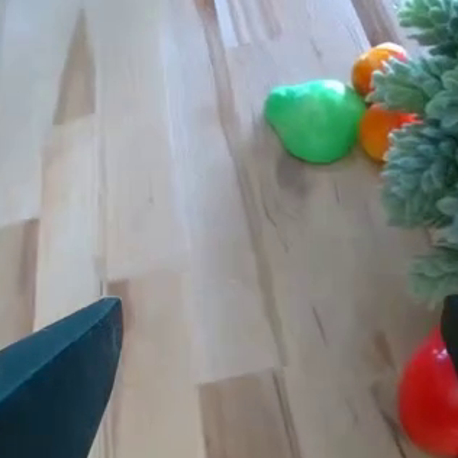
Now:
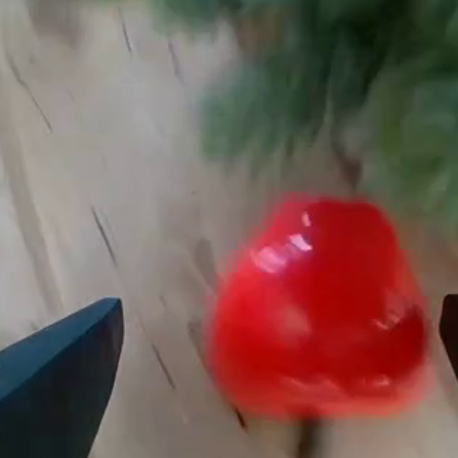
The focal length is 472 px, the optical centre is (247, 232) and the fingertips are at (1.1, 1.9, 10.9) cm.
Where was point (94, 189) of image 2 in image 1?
[314, 293]
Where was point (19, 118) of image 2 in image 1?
[268, 242]
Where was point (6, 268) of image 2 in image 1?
[256, 336]
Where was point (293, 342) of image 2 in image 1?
out of view
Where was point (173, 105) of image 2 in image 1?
[365, 243]
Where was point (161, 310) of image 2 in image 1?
[352, 375]
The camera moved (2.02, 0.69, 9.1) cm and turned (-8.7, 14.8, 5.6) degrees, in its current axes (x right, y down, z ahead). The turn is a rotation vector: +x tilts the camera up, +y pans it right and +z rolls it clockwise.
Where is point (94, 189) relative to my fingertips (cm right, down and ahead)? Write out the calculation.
In image 1: (314, 293)
Lens distortion: small
With the camera's turn undone = (314, 293) rotated by (8.7, -14.8, -5.6) degrees = (193, 220)
Disparity in x = 193 − 94 = 99 px
Pixels from centre = 193 − 247 = -54 px
Depth = (focal length × move right − pixels from centre × move ahead) / disparity = (472 × 2.02 − (-54) × 9.1) / 99 = (953.44 − (-491.4)) / 99 = 1444.84 / 99 = 14.6 cm
Right of the camera = (x − centre x) × depth / focal length = (94 − 247) × 14.6 / 472 = -4.7 cm
Down from the camera = (y − centre y) × depth / focal length = (189 − 232) × 14.6 / 472 = -1.3 cm
Offset = (right, down, depth) − fingertips = (-4.7, -1.3, 14.6) − (1.1, 1.9, 10.9) = (-5.8, -3.2, 3.7) cm
Between the fingers? no
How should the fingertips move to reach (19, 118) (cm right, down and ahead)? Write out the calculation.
In image 1: (268, 242)
Lens distortion: small
With the camera's turn undone = (268, 242) rotated by (8.7, -14.8, -5.6) degrees = (141, 173)
Disparity in x = 141 − 19 = 122 px
Pixels from centre = 141 − 247 = -106 px
Depth = (focal length × move right − pixels from centre × move ahead) / disparity = (472 × 2.02 − (-106) × 9.1) / 122 = (953.44 − (-964.6)) / 122 = 1918.04 / 122 = 15.7 cm
Right of the camera = (x − centre x) × depth / focal length = (19 − 247) × 15.7 / 472 = -7.6 cm
Down from the camera = (y − centre y) × depth / focal length = (118 − 232) × 15.7 / 472 = -3.8 cm
Offset = (right, down, depth) − fingertips = (-7.6, -3.8, 15.7) − (1.1, 1.9, 10.9) = (-8.7, -5.7, 4.8) cm
Between the fingers? no
